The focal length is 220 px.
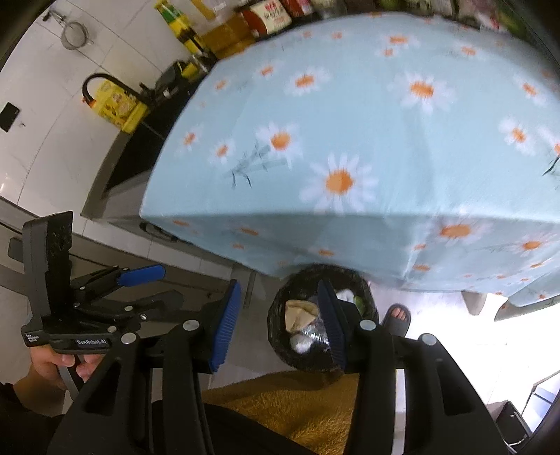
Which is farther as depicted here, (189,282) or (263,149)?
(189,282)

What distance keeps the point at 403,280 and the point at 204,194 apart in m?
0.34

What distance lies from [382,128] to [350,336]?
0.15 metres

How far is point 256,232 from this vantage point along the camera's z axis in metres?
0.24

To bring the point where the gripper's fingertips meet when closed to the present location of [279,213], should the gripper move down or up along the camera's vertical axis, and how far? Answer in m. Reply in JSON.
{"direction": "up", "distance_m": 0.051}

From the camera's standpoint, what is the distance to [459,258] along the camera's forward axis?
6.63 inches

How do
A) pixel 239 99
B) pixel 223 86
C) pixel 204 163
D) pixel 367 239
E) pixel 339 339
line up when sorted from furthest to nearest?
pixel 223 86 → pixel 239 99 → pixel 204 163 → pixel 367 239 → pixel 339 339

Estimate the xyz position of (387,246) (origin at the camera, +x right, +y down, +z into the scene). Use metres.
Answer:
(0.104, 0.013, 0.184)

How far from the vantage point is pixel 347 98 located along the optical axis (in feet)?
0.55

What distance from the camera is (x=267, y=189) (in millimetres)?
176

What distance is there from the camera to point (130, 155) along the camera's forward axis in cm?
58.5

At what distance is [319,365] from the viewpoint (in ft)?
1.31

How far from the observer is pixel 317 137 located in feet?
0.55

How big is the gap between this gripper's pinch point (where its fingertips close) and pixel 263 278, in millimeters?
1024

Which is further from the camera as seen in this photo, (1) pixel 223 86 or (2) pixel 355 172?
(1) pixel 223 86

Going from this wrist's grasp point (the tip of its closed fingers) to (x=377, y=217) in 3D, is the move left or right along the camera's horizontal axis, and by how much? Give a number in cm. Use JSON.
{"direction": "right", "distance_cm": 6.5}

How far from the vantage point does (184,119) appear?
330 millimetres

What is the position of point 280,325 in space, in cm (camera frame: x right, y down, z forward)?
(0.6, 22.6, 48.9)

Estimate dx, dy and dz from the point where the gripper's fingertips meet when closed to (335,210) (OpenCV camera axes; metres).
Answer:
(0.038, -0.051, 0.012)

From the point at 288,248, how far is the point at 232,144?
0.506 feet

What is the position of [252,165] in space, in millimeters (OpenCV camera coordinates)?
(-23, -63, 194)

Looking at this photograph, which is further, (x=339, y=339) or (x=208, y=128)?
(x=208, y=128)

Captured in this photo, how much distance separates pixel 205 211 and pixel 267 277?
942mm

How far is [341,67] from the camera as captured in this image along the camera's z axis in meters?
0.19

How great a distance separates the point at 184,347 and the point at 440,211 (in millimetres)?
151

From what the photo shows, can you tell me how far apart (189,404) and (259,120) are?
0.798ft

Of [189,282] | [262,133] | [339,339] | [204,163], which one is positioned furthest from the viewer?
[189,282]
